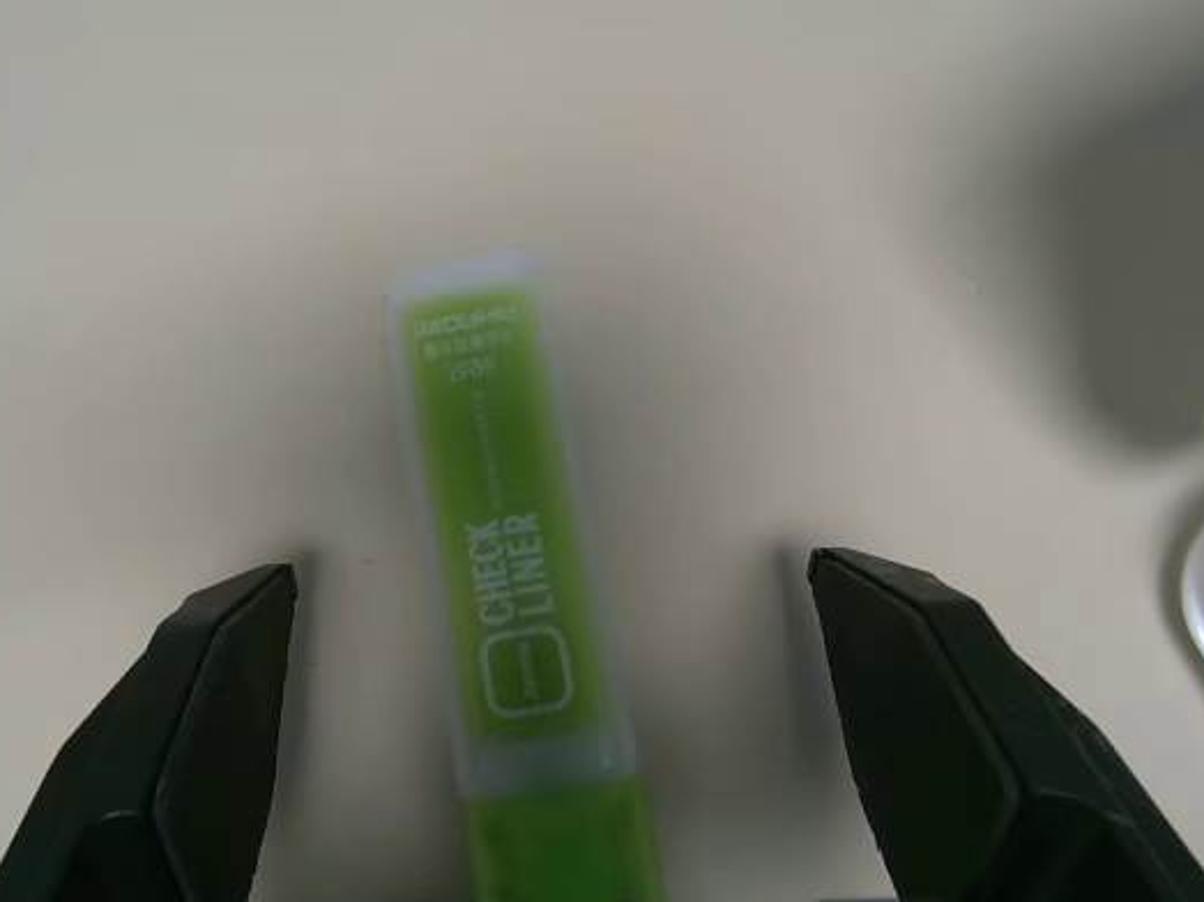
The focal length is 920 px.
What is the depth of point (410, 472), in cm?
14.0
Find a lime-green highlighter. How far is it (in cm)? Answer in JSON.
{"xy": [542, 735], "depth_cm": 13.2}
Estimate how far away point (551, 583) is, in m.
0.136
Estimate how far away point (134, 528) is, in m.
0.141
